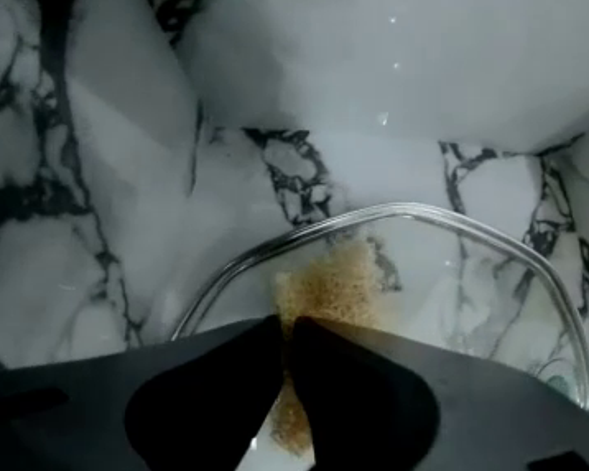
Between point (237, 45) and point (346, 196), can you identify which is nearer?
point (237, 45)

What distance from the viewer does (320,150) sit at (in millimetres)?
179

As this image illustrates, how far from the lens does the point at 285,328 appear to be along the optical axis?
0.12 meters

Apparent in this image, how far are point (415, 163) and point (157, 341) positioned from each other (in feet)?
0.71

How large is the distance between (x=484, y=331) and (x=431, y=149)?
13.6 cm

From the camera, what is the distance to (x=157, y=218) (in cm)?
13.8

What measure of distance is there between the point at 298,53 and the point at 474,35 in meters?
0.10

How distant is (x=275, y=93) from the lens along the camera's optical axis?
0.15 metres

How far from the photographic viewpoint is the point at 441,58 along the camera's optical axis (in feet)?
0.35

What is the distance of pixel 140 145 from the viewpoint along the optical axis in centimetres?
11.4

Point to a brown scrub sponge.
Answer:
[324,289]

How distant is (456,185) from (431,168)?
22 mm

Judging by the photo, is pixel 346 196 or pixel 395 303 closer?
pixel 395 303

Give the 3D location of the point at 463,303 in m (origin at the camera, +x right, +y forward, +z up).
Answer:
(0.106, 0.141, -0.046)

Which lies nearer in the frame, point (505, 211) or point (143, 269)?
point (143, 269)

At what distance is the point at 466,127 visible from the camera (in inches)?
6.18

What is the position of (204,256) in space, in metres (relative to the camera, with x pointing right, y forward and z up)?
(-0.059, 0.160, -0.015)

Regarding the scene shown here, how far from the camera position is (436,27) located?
0.09m
